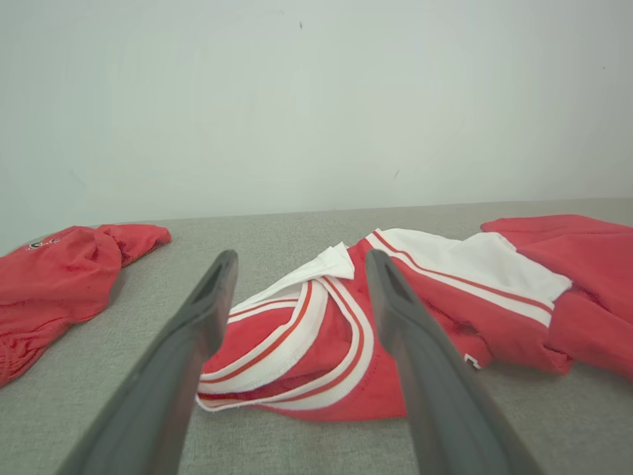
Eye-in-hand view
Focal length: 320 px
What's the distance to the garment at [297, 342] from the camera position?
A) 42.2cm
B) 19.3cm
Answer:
B) 19.3cm
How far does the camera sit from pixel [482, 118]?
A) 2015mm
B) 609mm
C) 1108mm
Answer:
B) 609mm
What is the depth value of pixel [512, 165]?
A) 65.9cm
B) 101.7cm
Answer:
A) 65.9cm
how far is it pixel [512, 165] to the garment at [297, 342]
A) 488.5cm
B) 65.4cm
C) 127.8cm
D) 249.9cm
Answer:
B) 65.4cm
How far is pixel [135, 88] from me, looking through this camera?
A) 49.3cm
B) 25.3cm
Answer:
A) 49.3cm
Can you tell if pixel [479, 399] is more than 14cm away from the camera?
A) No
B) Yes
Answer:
A) No
